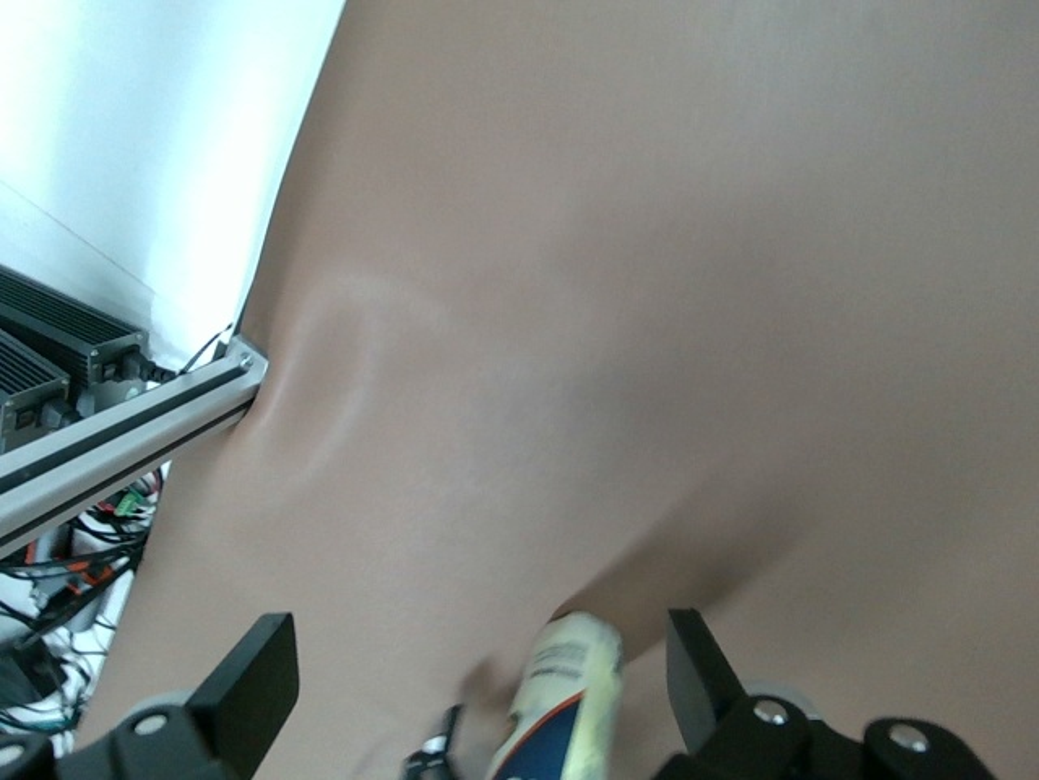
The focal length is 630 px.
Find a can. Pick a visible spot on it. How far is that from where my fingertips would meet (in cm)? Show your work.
Where the fingertips would meet: at (482, 621), depth ≈ 16.4 cm
Can: at (569, 697), depth ≈ 43.4 cm
Ahead = object depth - fingertip depth = 43.4 - 16.4 = 27.0 cm
Right of the fingertips ≈ 4.2 cm
Down from the fingertips ≈ 15.2 cm
Distance = sqrt(ahead^2 + right^2 + down^2) = sqrt(27.0^2 + 4.2^2 + 15.2^2) = 31.3 cm
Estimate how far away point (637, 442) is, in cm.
45.5
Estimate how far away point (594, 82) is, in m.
0.377
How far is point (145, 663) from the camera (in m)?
0.721
